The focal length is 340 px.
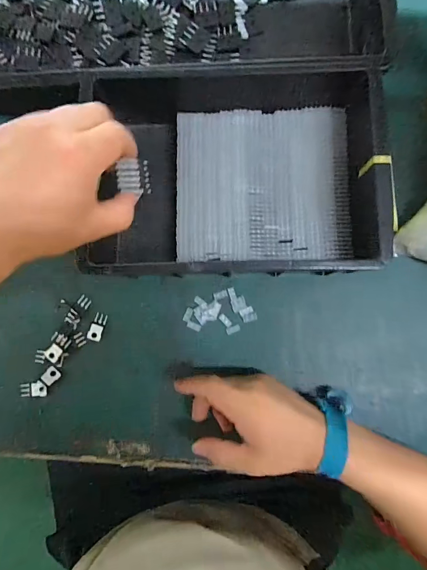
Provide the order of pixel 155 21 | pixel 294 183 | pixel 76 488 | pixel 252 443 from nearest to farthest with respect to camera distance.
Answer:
pixel 252 443 → pixel 294 183 → pixel 155 21 → pixel 76 488

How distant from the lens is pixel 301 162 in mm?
374

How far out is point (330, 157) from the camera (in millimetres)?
371

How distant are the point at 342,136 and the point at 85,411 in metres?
0.42

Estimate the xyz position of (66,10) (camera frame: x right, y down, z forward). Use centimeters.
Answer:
(-18.1, -33.8, 41.8)

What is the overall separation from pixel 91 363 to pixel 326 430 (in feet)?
0.85

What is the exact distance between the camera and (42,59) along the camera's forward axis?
0.42m

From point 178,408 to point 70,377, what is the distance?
0.429ft

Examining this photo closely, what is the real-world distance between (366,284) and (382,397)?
0.13 meters

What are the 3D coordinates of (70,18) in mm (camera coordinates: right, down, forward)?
(-175, -327, 416)

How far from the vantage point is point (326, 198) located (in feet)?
1.20

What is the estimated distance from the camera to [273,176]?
1.229ft

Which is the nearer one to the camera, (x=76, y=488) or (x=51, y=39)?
(x=51, y=39)

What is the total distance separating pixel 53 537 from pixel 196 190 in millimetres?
517

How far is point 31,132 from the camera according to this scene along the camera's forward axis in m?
0.21

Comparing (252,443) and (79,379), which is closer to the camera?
(252,443)

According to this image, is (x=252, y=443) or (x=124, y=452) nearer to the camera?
(x=252, y=443)

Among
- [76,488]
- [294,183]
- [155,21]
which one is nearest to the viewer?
[294,183]

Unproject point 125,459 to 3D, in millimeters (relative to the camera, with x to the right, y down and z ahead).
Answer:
(-98, 194, 376)

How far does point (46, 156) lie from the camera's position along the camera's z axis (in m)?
0.21

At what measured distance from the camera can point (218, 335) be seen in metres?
0.38

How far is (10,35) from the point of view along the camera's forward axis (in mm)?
421

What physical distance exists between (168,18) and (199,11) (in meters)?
0.04
